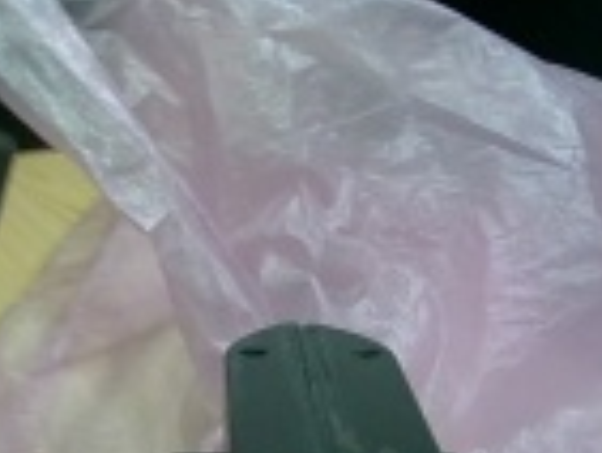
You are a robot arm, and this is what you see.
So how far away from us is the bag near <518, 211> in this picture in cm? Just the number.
16.6
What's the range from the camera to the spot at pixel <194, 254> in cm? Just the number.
13.4
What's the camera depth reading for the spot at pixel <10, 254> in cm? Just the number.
53.2
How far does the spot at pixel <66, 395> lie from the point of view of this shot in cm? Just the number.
14.9
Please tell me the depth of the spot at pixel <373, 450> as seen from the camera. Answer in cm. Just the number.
8.2
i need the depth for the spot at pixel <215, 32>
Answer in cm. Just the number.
17.0
